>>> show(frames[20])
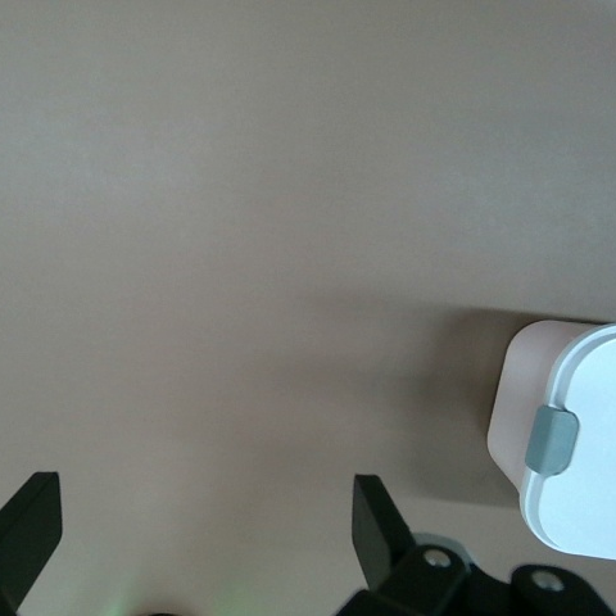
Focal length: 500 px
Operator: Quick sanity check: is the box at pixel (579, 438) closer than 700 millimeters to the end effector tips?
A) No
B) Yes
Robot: B
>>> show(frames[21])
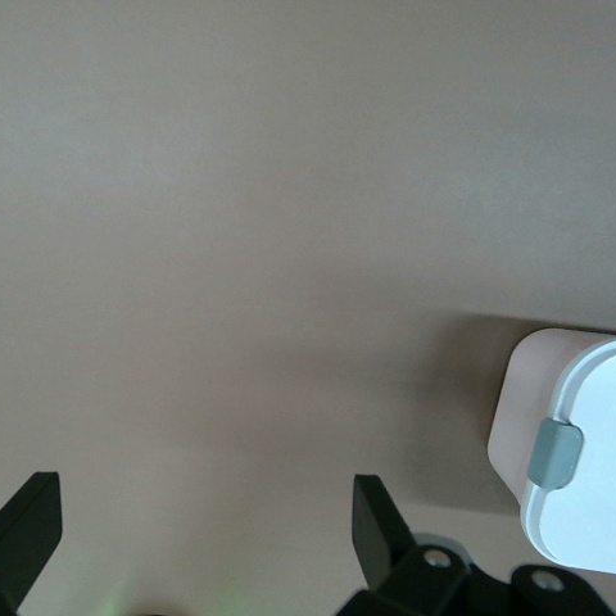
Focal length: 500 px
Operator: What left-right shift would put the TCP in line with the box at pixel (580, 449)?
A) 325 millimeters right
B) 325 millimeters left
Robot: A
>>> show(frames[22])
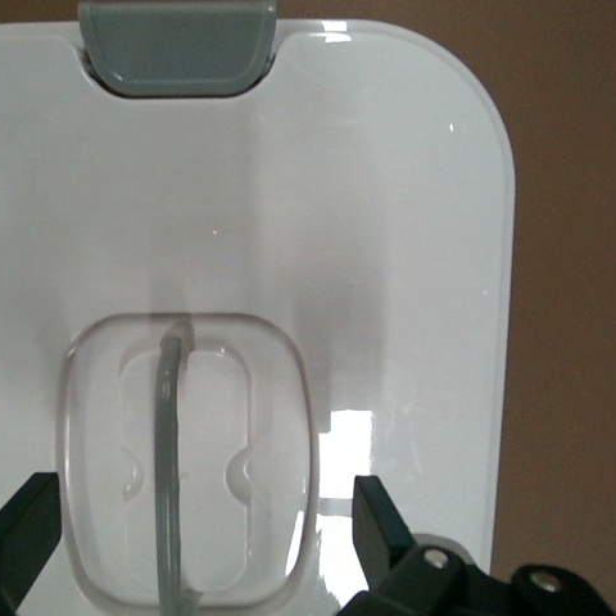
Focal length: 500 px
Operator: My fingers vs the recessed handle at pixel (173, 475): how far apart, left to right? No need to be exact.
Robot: 14 millimeters left
